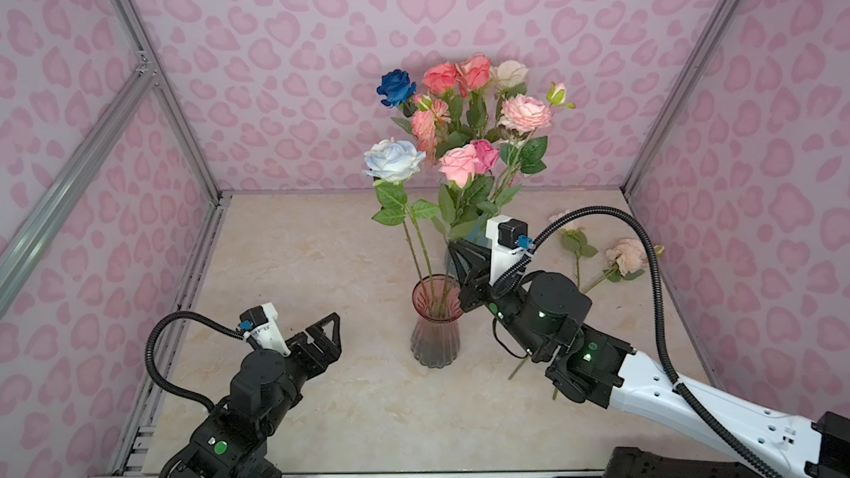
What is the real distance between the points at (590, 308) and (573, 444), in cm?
45.1
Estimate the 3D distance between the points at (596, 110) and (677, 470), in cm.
79.4
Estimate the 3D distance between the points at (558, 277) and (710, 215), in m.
0.670
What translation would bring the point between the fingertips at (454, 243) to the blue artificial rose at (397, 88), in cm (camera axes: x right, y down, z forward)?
-9.0, -27.8, 11.3
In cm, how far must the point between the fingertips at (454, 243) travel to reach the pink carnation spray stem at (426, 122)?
22.8
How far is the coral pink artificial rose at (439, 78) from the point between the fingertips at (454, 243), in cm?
33.3
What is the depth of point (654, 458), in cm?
63.5
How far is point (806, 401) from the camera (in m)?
0.742
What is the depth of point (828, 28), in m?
0.697
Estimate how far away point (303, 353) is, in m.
0.664
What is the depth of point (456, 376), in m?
0.898
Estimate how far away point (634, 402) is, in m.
0.496
